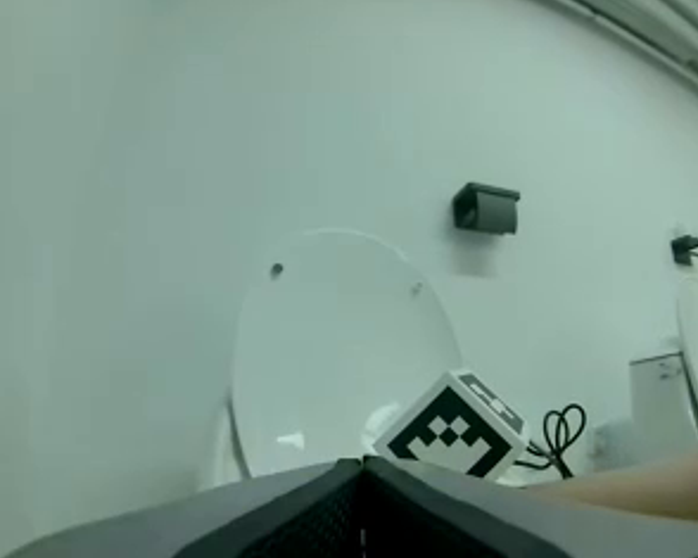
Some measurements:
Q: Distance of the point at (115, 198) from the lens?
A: It's 83.4 cm away.
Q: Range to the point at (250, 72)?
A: I'd estimate 100.5 cm.
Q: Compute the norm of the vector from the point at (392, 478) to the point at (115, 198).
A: Somewhere around 100.9 cm.
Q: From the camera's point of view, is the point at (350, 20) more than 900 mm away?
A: yes
